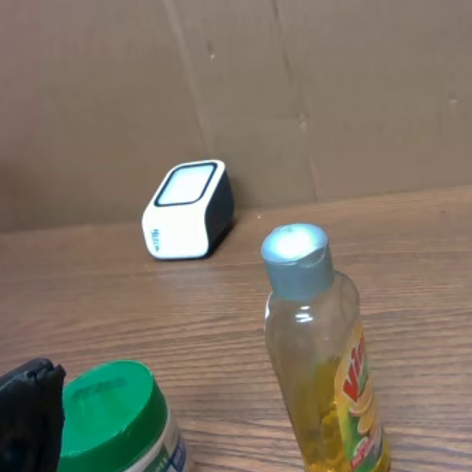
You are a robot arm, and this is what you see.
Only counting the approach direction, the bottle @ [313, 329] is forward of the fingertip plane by 9.8 cm.
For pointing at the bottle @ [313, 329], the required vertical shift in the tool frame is down.
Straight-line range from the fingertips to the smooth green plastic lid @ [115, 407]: 20.0 cm.
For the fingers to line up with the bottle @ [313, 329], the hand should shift 0.4 cm right.
